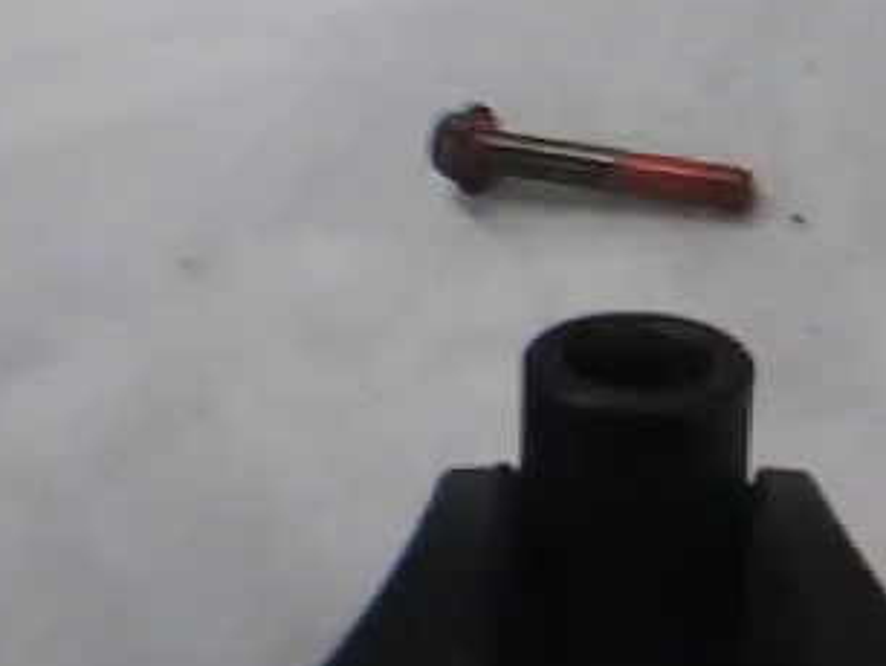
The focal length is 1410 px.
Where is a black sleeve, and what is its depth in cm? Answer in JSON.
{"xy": [635, 566], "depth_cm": 10.1}
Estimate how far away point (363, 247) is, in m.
0.314
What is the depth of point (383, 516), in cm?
27.2
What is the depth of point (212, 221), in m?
0.333
